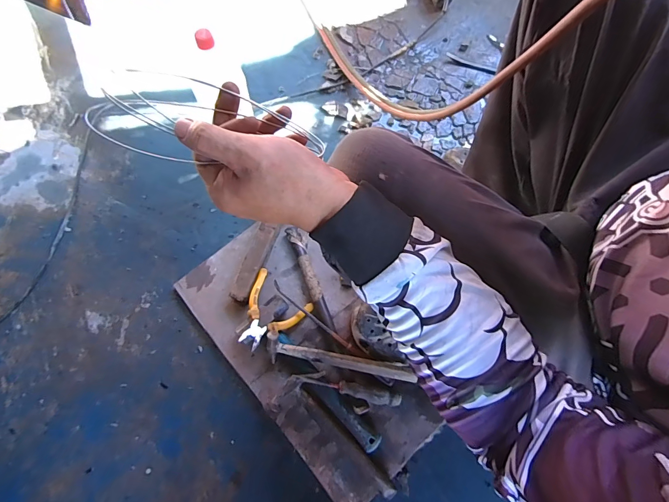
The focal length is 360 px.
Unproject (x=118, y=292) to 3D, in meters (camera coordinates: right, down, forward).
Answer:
(-0.451, 0.087, 0.751)

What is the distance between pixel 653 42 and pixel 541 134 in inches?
5.53

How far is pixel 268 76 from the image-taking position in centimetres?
91.3

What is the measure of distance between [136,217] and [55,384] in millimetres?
366

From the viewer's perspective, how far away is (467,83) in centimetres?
92.1

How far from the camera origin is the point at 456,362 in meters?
0.272

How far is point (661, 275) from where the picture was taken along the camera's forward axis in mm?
310

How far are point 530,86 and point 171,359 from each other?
75.7cm

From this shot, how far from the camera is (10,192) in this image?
81.7 cm

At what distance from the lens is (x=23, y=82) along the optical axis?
3.005 feet

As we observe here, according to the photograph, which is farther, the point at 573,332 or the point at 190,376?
the point at 190,376

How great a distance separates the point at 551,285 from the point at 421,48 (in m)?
0.832

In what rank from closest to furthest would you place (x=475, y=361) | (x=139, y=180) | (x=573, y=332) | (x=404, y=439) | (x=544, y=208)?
1. (x=475, y=361)
2. (x=573, y=332)
3. (x=544, y=208)
4. (x=404, y=439)
5. (x=139, y=180)

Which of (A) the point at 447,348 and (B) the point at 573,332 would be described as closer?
(A) the point at 447,348

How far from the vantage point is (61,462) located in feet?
2.170

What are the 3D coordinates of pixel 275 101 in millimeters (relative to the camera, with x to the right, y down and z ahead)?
(-143, -360, 873)

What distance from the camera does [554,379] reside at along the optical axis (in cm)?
28.7

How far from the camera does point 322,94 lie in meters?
0.900

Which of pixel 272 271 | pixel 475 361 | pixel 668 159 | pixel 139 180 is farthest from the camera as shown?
pixel 139 180

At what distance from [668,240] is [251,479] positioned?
0.684 meters

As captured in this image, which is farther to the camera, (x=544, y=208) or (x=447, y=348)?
(x=544, y=208)

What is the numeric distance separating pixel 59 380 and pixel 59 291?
178mm

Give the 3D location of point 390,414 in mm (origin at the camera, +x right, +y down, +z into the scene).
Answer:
(101, 296, 655)
